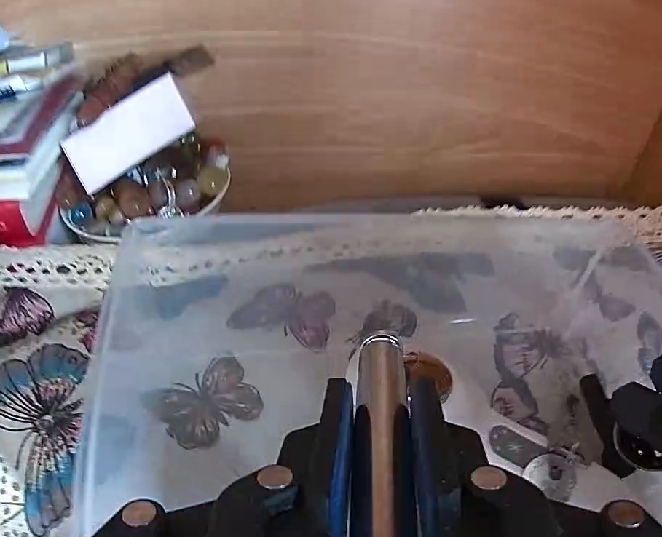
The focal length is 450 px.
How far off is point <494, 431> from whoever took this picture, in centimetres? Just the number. 16.8
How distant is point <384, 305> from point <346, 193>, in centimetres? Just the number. 13.1
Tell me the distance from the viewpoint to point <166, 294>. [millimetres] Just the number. 236
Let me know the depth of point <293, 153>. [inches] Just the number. 12.6
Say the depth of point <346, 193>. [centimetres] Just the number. 35.2
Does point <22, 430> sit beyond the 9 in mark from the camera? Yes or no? No.
